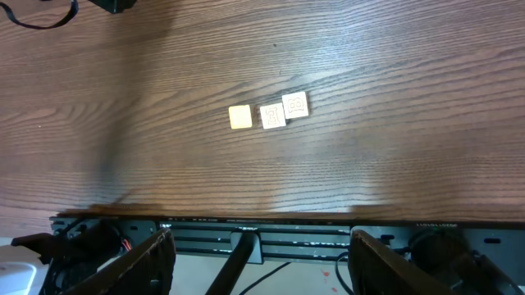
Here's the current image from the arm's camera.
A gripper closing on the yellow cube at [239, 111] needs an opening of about 31 mm.
